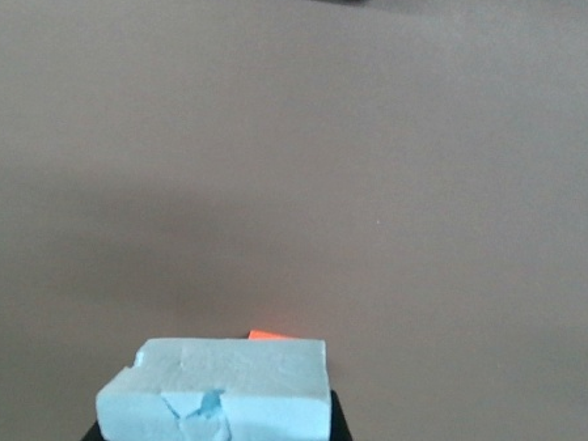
**How far away from the viewer does the point at <444, 72> sit? Measure in millimetres. No need to be exact.**
481 millimetres

**If you measured straight from the point at <330, 267> to the point at <453, 73> with a ruler, what would you get? Measure in millimetres. No need to be exact.**
219 millimetres

**Estimate the distance that separates the point at <582, 380> and the point at <24, 297>. Measure in millimetres. No need to be exact.**
628 millimetres

**how far away is the point at <476, 204> from the camera in this shot
Measure in millimetres. No need to be exact.**
509 millimetres

**What is the Euclidean distance between the point at <26, 322> and the point at <476, 204>? Measure in millimetres. No need to be exact.**
524 millimetres

**Checking: how far is the point at <24, 297> from my camera right now? Measure in millimetres. No need to be exact.**
575 millimetres

**Is the point at <26, 322> or the point at <453, 73> the nearer one?**
the point at <453, 73>

**Please tell me the depth of the point at <330, 267> as seen from the camera. Measure in millimetres. No need to be exact.**
537 millimetres

